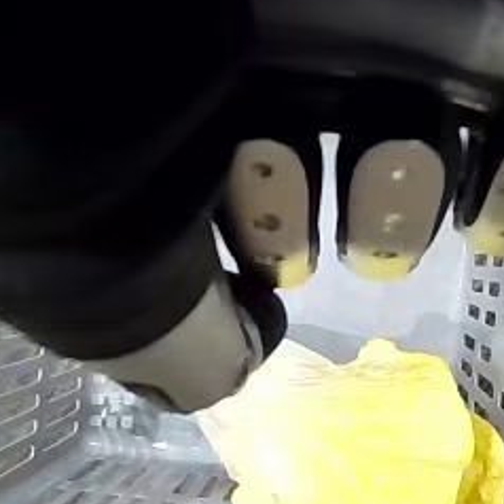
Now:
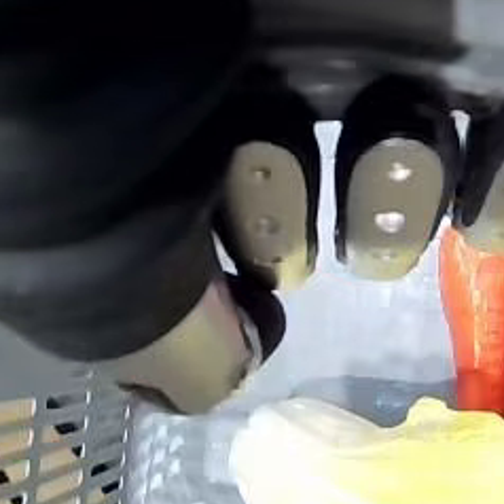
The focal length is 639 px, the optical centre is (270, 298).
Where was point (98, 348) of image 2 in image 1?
on the gripper
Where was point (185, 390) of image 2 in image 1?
on the gripper
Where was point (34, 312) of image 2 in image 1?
on the gripper
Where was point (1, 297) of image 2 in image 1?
on the gripper
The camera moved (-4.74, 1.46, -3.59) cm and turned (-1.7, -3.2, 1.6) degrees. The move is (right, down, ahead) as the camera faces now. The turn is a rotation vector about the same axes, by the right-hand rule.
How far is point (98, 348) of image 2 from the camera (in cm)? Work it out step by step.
Match in image 1: it moves with the camera, so can't triangulate
Depth ≈ 8.0 cm
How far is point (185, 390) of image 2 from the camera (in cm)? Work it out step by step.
Match in image 1: it moves with the camera, so can't triangulate
Depth ≈ 10.0 cm
